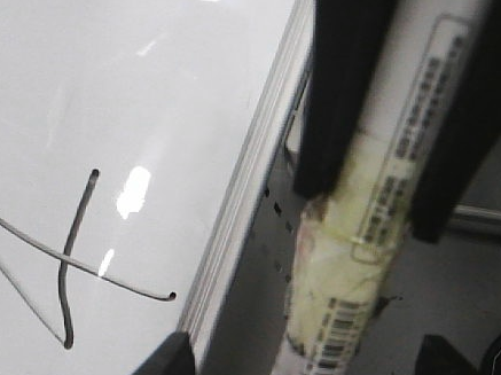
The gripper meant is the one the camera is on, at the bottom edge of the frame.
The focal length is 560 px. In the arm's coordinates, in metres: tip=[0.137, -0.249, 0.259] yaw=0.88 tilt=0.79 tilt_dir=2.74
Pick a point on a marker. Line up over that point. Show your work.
Marker: at (357, 236)
Going straight down, the gripper lands at: (302, 374)
Error right in the picture ≈ 0.016 m
Error up in the picture ≈ 0.017 m
Picture right, in the arm's axes = (cos(yaw), sin(yaw)) = (cos(0.88), sin(0.88)) = (0.637, 0.771)
Picture up, in the arm's axes = (-sin(yaw), cos(yaw)) = (-0.771, 0.637)
Move = error right · picture right + error up · picture up = 0.016 · (0.637, 0.771) + 0.017 · (-0.771, 0.637) = (-0.003, 0.023) m
Target = tip + move = (0.137, -0.249) + (-0.003, 0.023) = (0.134, -0.226) m
Distance to move = √((-0.003)² + 0.023²) = 0.023 m
Lined up before the move (within 0.02 m)? 0.023 ≥ 0.02, so no
